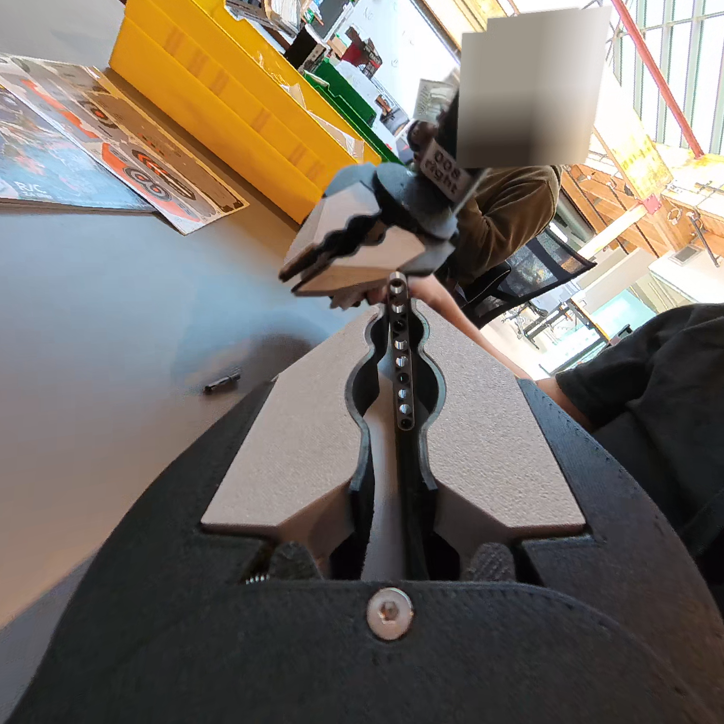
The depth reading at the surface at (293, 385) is 97 mm.
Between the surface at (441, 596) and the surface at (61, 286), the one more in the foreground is the surface at (441, 596).
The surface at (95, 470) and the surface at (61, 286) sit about 100 mm from each other.
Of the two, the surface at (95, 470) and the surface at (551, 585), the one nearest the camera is the surface at (551, 585).
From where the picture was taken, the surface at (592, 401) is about 383 mm away.
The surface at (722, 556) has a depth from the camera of 234 mm.
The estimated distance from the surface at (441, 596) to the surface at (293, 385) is 58 mm.
